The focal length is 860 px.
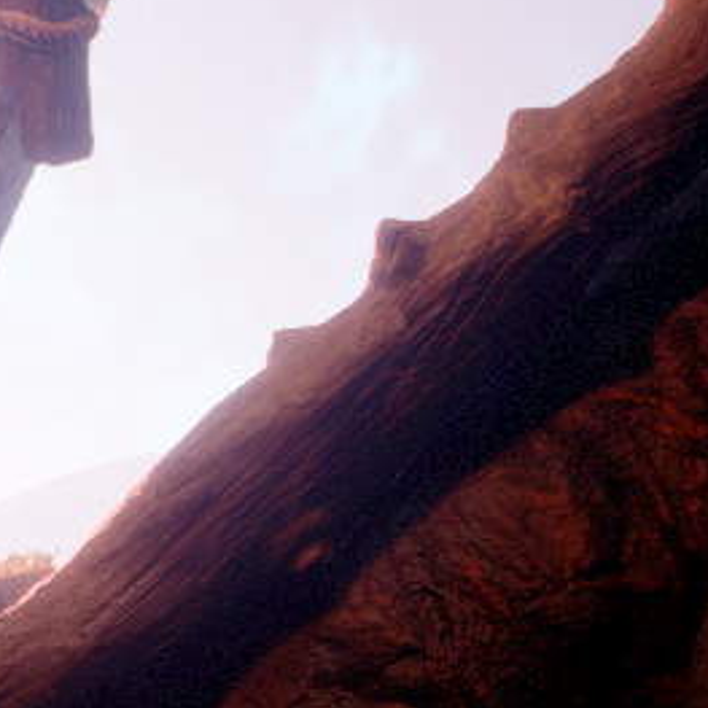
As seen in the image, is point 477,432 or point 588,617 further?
point 477,432

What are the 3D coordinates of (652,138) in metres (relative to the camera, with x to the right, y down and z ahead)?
(0.82, -0.56, 2.42)

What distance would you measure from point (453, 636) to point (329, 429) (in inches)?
22.0

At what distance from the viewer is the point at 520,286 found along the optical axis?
2187 millimetres

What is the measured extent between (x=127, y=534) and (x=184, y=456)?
21 cm

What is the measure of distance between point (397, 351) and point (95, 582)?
0.86 metres

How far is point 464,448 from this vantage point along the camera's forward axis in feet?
7.47

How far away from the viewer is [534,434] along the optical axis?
2243mm

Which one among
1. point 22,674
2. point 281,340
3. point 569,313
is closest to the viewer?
point 22,674

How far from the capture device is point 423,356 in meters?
2.12

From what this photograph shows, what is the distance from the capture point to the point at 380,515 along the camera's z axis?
2182 mm

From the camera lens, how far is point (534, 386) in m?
2.39

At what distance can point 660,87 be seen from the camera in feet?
7.98

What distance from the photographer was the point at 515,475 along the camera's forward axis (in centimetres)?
216

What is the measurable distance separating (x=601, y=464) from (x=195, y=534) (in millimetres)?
1006

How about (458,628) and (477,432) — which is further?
(477,432)

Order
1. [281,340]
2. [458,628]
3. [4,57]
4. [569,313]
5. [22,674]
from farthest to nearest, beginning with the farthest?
[4,57]
[569,313]
[281,340]
[458,628]
[22,674]

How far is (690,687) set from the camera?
1.60 m

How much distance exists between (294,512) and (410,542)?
0.31 m

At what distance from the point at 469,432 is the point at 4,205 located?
1596 mm

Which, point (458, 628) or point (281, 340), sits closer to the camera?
point (458, 628)

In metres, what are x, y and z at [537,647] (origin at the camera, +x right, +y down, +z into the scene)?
(0.42, 0.67, 1.85)

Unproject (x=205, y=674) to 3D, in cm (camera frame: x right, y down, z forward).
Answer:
(-36, 78, 203)
